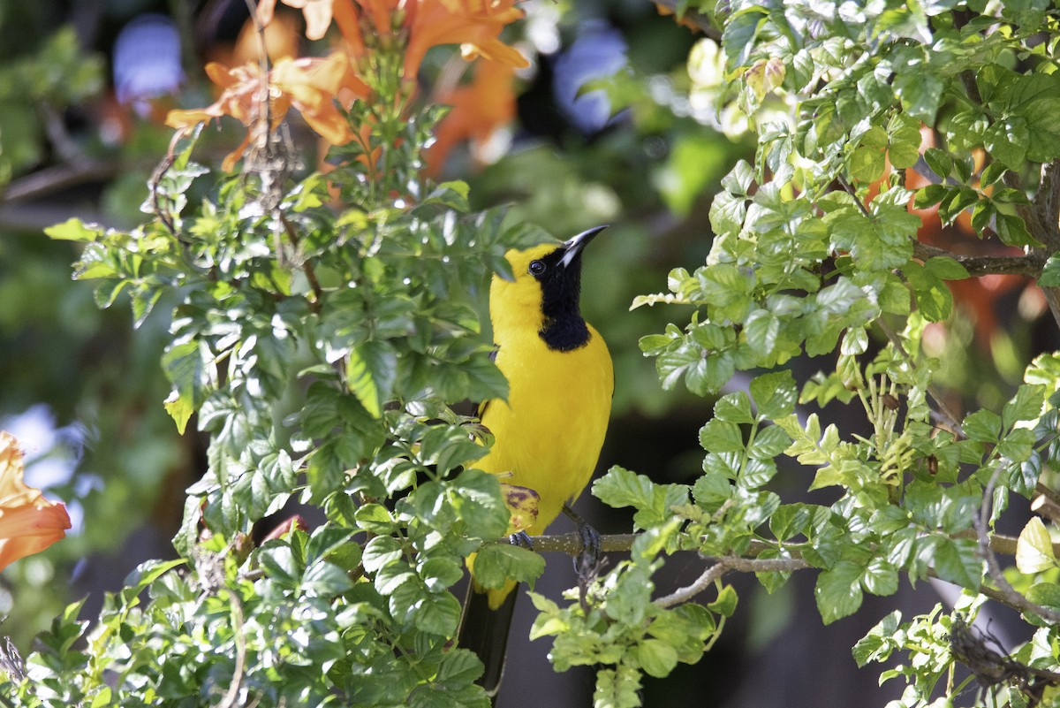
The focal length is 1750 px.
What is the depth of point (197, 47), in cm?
94.1
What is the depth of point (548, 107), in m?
0.94
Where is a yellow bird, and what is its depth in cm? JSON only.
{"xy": [541, 411], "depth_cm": 65.5}
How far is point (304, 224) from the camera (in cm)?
42.5
